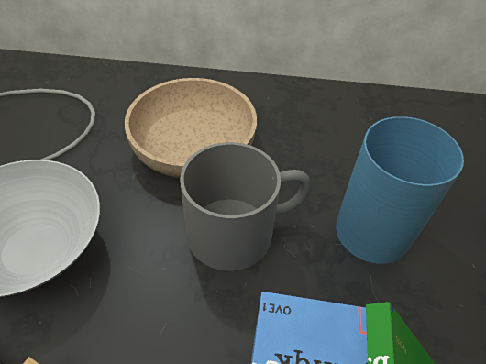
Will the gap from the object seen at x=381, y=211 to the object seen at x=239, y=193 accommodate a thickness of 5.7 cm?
No.
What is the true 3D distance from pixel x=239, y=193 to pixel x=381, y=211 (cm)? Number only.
14.5
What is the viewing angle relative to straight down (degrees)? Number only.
41
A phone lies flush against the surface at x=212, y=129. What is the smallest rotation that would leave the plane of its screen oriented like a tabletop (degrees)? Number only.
0
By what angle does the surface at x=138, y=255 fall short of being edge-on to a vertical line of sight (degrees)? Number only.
90
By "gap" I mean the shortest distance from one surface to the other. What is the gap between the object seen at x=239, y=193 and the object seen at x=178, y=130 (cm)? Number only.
1.7
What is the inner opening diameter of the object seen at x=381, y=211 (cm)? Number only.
7.4
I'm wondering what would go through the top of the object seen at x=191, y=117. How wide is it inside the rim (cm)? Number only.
13.6
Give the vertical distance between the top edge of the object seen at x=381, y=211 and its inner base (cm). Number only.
11.5
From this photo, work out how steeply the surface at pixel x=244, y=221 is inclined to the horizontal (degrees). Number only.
89
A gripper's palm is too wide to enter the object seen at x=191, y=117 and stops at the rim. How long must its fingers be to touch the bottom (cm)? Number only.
3.4
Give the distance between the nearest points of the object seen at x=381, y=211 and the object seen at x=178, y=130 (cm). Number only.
11.3
